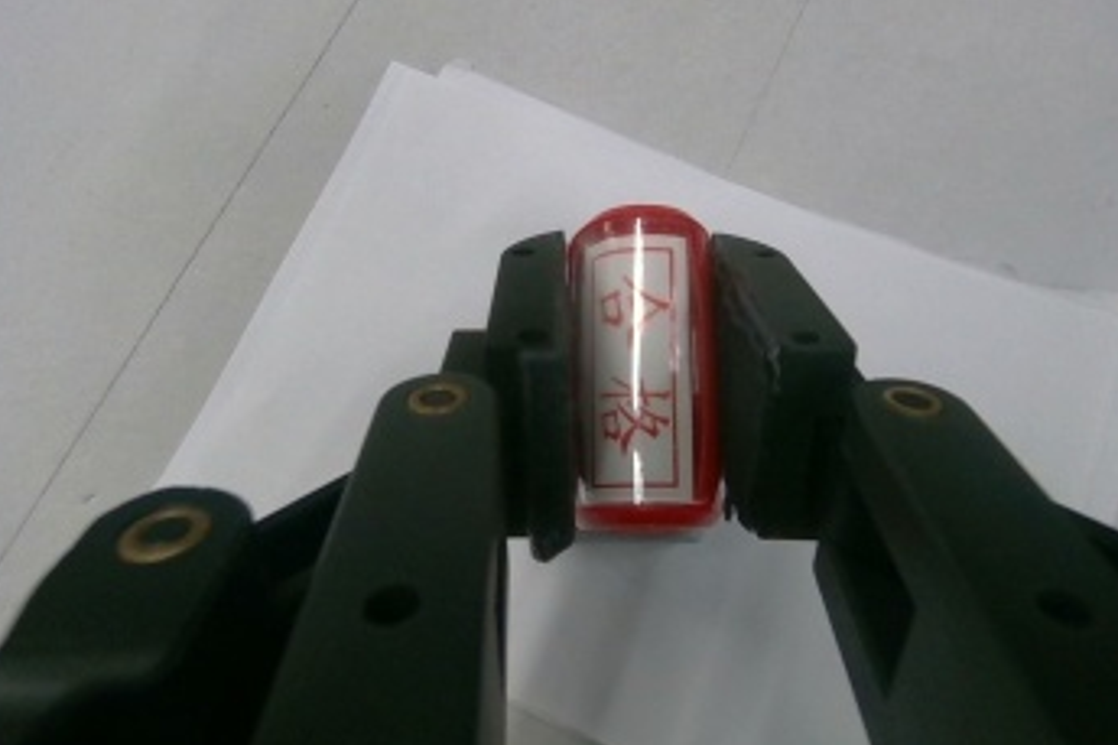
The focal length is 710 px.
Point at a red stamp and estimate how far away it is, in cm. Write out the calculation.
Pixel: (638, 379)
Endpoints: (639, 206), (649, 531)
Apparent size = √((649 - 639)² + (531 - 206)²) = 325 px
True size ≈ 4.8 cm
Depth = focal length · true size / apparent size = 710 · 4.8 / 325 = 10.5 cm
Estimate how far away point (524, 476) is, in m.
0.09
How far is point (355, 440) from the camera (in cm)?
12.9
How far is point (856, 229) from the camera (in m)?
0.14
